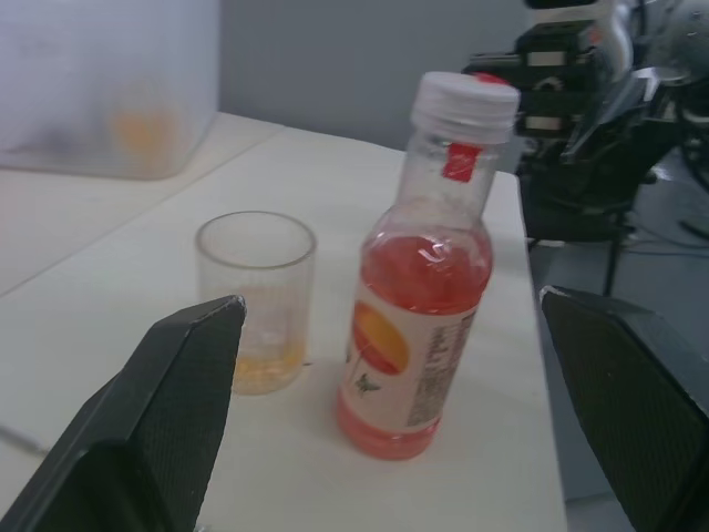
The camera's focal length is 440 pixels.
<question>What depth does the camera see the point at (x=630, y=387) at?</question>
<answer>Depth: 2.7 inches.</answer>
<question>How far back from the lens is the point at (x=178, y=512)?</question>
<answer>I'd say 2.6 inches.</answer>
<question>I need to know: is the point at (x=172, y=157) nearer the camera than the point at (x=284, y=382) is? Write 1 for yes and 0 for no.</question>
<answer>0</answer>
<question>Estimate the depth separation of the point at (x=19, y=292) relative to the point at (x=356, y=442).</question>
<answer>By about 3.0 inches.</answer>
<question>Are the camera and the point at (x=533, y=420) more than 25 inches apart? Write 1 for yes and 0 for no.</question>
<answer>0</answer>
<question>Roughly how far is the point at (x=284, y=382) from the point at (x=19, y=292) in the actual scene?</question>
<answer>Around 8.4 inches, point to point.</answer>
